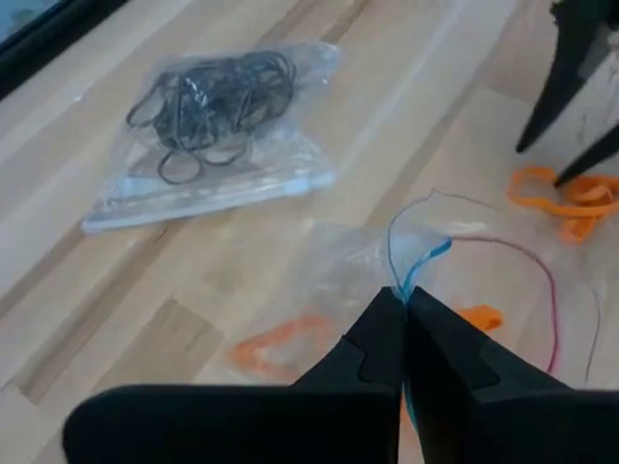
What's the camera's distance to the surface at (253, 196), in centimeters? 27.1 centimeters
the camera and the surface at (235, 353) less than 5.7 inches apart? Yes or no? no
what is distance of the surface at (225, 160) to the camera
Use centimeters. 28.6 centimeters
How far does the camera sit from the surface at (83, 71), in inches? 14.1 inches
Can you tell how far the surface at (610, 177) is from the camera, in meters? 0.246 meters
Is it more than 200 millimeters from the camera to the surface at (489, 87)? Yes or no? yes
